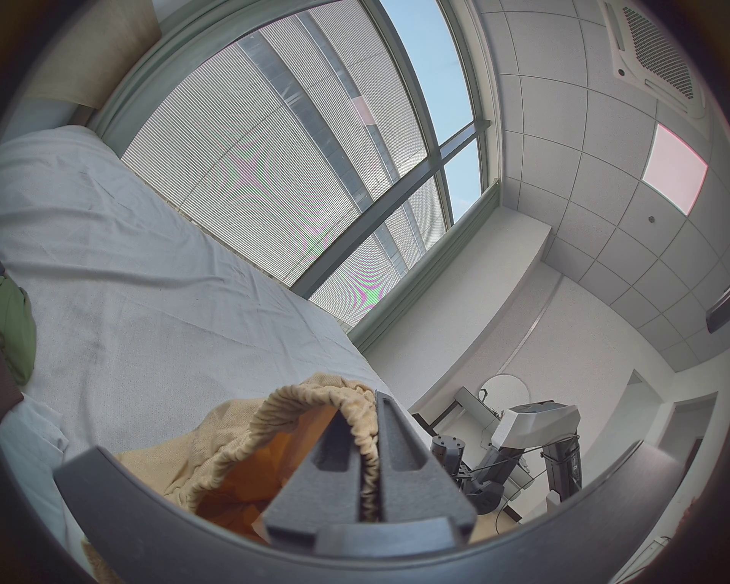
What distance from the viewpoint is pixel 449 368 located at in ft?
5.84

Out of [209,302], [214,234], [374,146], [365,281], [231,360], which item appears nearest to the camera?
[231,360]

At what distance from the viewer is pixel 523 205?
2.02 m

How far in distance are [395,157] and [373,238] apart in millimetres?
670

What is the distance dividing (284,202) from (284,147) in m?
0.32

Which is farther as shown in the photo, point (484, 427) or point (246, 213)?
point (484, 427)

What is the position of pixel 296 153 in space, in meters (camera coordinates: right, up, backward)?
(-0.383, 0.792, -0.947)

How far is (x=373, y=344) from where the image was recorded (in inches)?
83.83

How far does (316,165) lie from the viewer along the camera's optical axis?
1058mm

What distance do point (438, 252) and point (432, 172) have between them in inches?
31.82

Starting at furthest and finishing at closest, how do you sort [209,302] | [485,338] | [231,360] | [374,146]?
[485,338] → [374,146] → [209,302] → [231,360]

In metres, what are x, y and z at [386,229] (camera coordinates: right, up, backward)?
(0.192, 0.525, -1.607)

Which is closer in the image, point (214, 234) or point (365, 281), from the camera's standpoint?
point (214, 234)

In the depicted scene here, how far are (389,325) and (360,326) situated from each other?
0.35 meters

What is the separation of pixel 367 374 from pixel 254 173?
4.194 feet

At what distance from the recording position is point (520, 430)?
0.729 ft

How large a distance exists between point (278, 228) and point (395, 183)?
1011 mm

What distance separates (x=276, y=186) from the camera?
3.263ft

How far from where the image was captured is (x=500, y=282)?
1920 mm

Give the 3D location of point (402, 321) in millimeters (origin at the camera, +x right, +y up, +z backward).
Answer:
(428, -327, -2185)

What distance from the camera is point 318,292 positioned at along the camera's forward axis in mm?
1524

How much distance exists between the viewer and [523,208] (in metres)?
2.06

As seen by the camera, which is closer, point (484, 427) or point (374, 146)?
point (374, 146)
